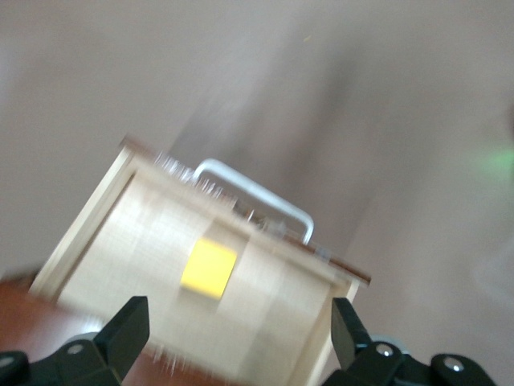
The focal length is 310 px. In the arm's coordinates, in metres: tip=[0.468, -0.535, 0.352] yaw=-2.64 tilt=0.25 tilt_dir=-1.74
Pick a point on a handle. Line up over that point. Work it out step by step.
Handle: pixel (257, 193)
Where the gripper would land: (224, 268)
Gap right in the image ≈ 0.063 m
Gap up in the image ≈ 0.106 m
Image right, in the arm's axes = (cos(yaw), sin(yaw)) = (cos(-2.64), sin(-2.64)) = (-0.877, -0.481)
Image up, in the arm's axes = (-sin(yaw), cos(yaw)) = (0.481, -0.877)
Move = gap right × image right + gap up × image up = 0.063 × (-0.877, -0.481) + 0.106 × (0.481, -0.877) = (-0.004, -0.123) m
New position = tip + move = (0.468, -0.535) + (-0.004, -0.123) = (0.464, -0.658) m
Length of the move = √((-0.004)² + (-0.123)²) = 0.123 m
Lined up already (within 0.02 m)? 0.123 ≥ 0.02, so no
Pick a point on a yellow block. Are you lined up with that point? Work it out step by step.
Yellow block: pixel (208, 268)
Where the gripper would land: (224, 268)
Gap right in the image ≈ -0.019 m
Gap up in the image ≈ 0.000 m
Image right, in the arm's axes = (cos(yaw), sin(yaw)) = (cos(-2.64), sin(-2.64)) = (-0.877, -0.481)
Image up, in the arm's axes = (-sin(yaw), cos(yaw)) = (0.481, -0.877)
Move = gap right × image right + gap up × image up = -0.019 × (-0.877, -0.481) + 0.000 × (0.481, -0.877) = (0.017, 0.009) m
New position = tip + move = (0.468, -0.535) + (0.017, 0.009) = (0.485, -0.526) m
Length of the move = √(0.017² + 0.009²) = 0.019 m
Lined up (within 0.02 m)? 0.019 < 0.02, so yes
